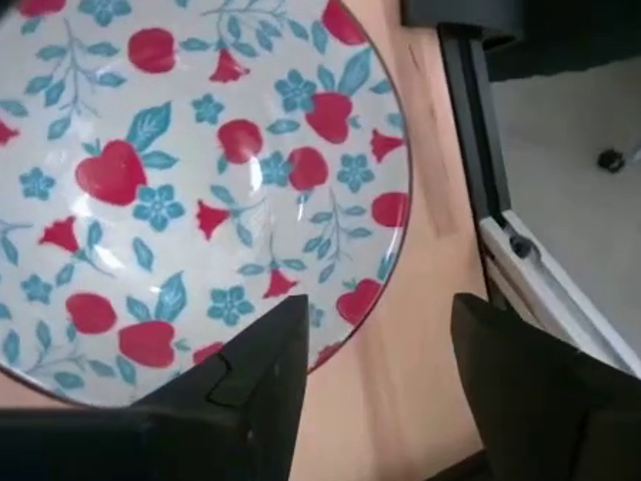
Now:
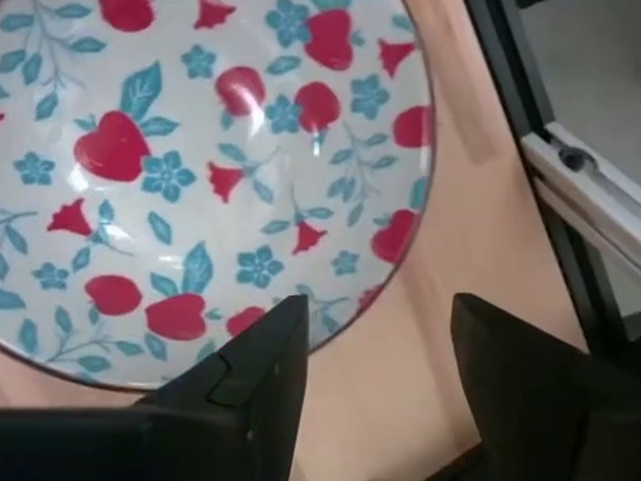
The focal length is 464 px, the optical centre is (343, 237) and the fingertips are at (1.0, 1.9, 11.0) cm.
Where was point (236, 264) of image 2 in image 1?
[208, 299]
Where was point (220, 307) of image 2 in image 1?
[189, 338]
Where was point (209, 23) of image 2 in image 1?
[223, 78]
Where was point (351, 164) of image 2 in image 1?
[330, 227]
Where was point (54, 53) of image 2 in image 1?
[77, 82]
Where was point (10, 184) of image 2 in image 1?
[12, 197]
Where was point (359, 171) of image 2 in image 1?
[335, 235]
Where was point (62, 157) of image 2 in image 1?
[63, 176]
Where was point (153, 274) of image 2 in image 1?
[129, 298]
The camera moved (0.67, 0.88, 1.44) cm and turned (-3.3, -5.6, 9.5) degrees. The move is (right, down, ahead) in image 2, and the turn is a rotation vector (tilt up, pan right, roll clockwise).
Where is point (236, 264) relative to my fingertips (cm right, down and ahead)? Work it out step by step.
In image 1: (208, 299)
Lens distortion: small
Without the rotation = (208, 299) rotated by (3.3, 5.6, -9.5) degrees = (266, 288)
Shift in x = 266 - 236 = 30 px
Pixels from centre = 266 - 343 = -77 px
Depth = (focal length · move right - pixels from centre · move ahead) / shift = (464 · 0.67 - (-77) · 1.44) / 30 = (310.88 - (-110.88)) / 30 = 421.76 / 30 = 14.1 cm
Right of the camera = (x - centre x) · depth / focal length = (236 - 343) · 14.1 / 464 = -3.3 cm
Down from the camera = (y - centre y) · depth / focal length = (264 - 237) · 14.1 / 464 = 0.8 cm
From the fingertips = (right, down, depth) - fingertips = (-3.3, 0.8, 14.1) - (1.0, 1.9, 11.0) = (-4.3, -1.1, 3.1) cm
Would closing now pinch that exact spot? no
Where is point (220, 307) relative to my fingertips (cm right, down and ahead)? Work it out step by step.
In image 1: (189, 338)
Lens distortion: small
Without the rotation = (189, 338) rotated by (3.3, 5.6, -9.5) degrees = (255, 328)
Shift in x = 255 - 220 = 35 px
Pixels from centre = 255 - 343 = -88 px
Depth = (focal length · move right - pixels from centre · move ahead) / shift = (464 · 0.67 - (-88) · 1.44) / 35 = (310.88 - (-126.72)) / 35 = 437.6 / 35 = 12.5 cm
Right of the camera = (x - centre x) · depth / focal length = (220 - 343) · 12.5 / 464 = -3.3 cm
Down from the camera = (y - centre y) · depth / focal length = (307 - 237) · 12.5 / 464 = 1.9 cm
From the fingertips = (right, down, depth) - fingertips = (-3.3, 1.9, 12.5) - (1.0, 1.9, 11.0) = (-4.3, 0.0, 1.5) cm
Would closing now pinch that exact spot? maybe
